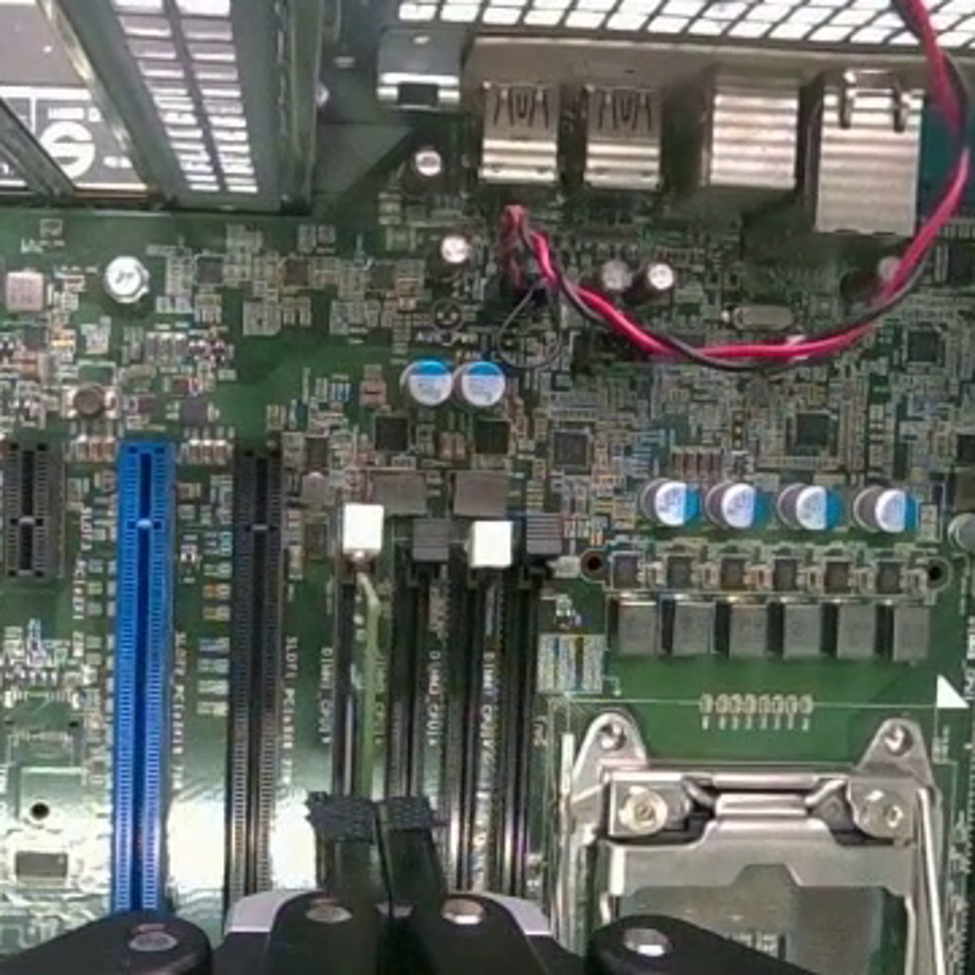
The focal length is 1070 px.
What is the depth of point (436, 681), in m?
0.20
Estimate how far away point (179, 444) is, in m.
0.20
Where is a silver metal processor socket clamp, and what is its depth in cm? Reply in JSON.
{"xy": [762, 827], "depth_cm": 19.6}
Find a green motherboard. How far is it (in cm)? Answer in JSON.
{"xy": [9, 517], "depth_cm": 19.1}
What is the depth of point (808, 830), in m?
0.20
